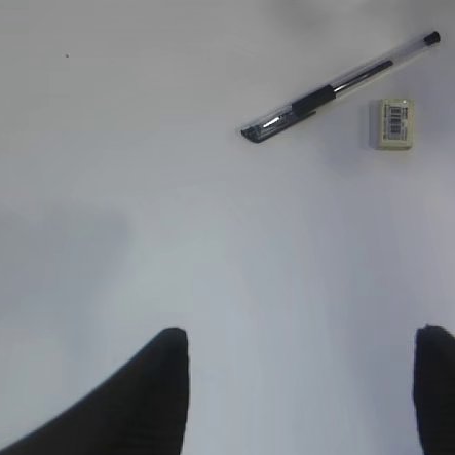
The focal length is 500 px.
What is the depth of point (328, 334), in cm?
33.4
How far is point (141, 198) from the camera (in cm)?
33.6
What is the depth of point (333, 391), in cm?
33.1
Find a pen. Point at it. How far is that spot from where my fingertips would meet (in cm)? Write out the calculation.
Where the fingertips would meet: pixel (301, 363), depth ≈ 12.0 cm
Pen: pixel (295, 112), depth ≈ 34.0 cm
Ahead = object depth − fingertip depth = 34.0 − 12.0 = 22.0 cm
Right of the fingertips ≈ 0.0 cm
Down from the fingertips ≈ -11.1 cm
Total distance = √(ahead² + right² + down²) = √(22.0² + 0.0² + (-11.1)²) = 24.6 cm
